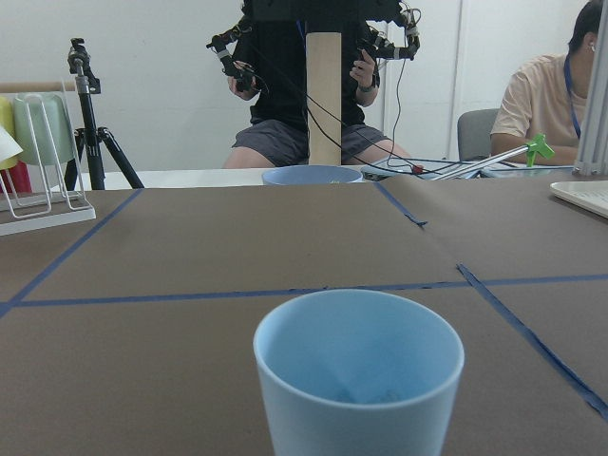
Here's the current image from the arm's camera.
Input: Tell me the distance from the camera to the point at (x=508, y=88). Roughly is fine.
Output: 154 cm
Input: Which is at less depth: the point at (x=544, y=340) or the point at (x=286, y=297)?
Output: the point at (x=544, y=340)
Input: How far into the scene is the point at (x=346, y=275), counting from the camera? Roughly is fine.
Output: 42 cm
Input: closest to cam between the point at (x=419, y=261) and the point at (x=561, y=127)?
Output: the point at (x=419, y=261)
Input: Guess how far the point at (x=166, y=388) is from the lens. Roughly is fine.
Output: 27 cm
